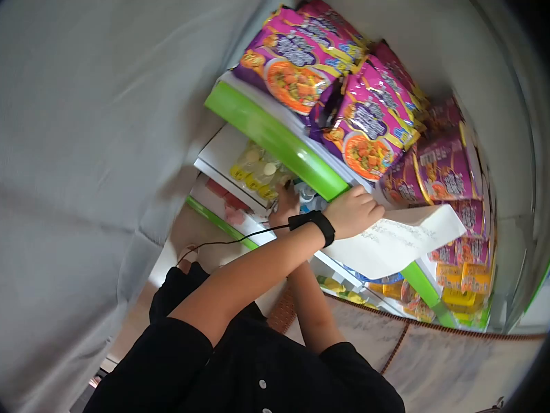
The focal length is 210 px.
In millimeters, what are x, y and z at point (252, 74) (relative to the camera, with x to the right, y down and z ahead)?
(-30, -198, 270)

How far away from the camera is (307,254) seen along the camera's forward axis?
0.34 meters

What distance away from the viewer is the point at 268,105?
0.31 meters

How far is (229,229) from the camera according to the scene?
1221mm

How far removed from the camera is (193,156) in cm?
65.3

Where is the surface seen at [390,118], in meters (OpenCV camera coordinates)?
(0.198, -0.145, 0.295)

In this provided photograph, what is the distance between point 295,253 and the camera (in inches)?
12.99

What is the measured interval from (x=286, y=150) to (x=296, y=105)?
79 millimetres

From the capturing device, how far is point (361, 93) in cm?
27.2

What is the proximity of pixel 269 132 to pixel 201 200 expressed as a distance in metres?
0.93

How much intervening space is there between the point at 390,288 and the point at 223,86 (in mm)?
941

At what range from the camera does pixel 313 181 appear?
365 millimetres

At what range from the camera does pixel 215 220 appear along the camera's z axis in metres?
1.21

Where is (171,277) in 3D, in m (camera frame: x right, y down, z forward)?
(-0.382, 0.270, 0.694)

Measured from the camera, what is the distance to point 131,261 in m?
0.50

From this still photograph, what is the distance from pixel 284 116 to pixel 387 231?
0.994 feet

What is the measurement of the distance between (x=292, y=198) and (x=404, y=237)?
29.6cm
